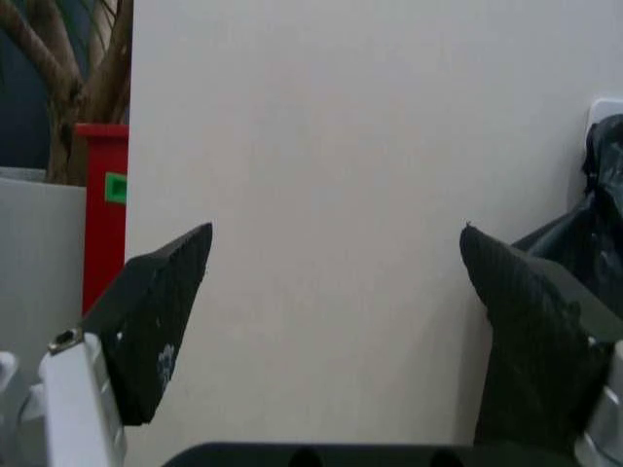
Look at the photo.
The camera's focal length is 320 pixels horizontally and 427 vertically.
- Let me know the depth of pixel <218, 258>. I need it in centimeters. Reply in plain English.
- From the look of it, pixel <218, 258> is 41.1 cm from the camera.
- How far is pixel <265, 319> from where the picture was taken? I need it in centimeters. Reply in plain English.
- The photo places pixel <265, 319> at a depth of 41.4 cm.
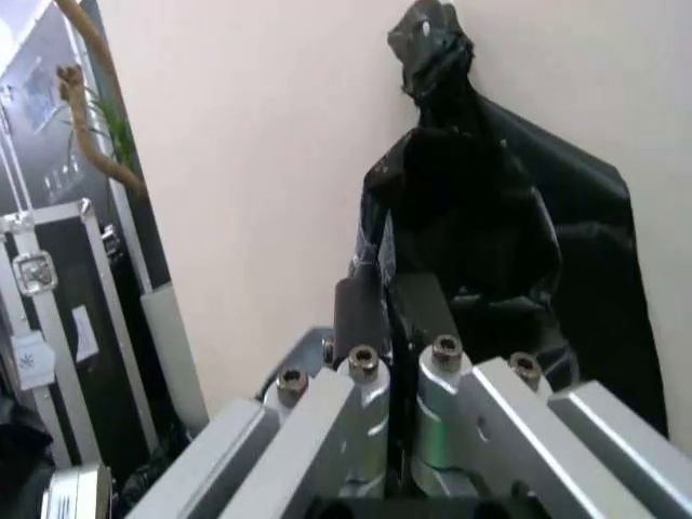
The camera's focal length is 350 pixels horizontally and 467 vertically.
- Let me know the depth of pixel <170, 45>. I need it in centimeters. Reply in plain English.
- From the look of it, pixel <170, 45> is 60.2 cm from the camera.
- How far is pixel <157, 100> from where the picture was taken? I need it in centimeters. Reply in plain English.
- The photo places pixel <157, 100> at a depth of 64.2 cm.
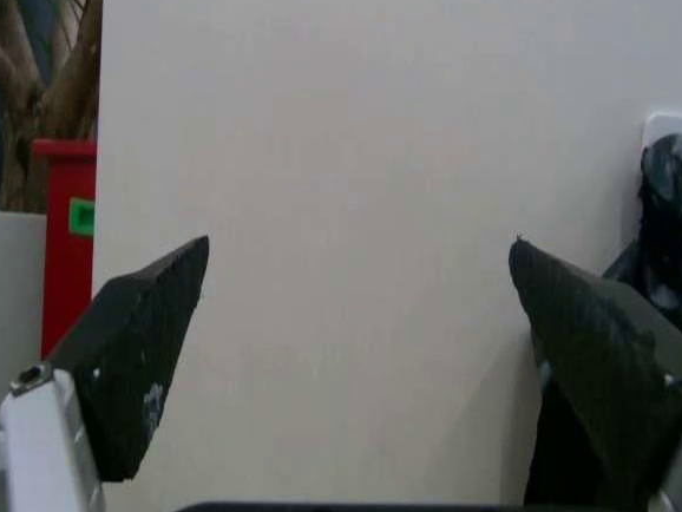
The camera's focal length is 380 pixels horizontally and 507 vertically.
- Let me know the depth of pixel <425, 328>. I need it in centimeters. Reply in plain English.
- From the look of it, pixel <425, 328> is 41.0 cm from the camera.
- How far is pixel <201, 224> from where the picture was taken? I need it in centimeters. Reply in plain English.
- The photo places pixel <201, 224> at a depth of 40.3 cm.
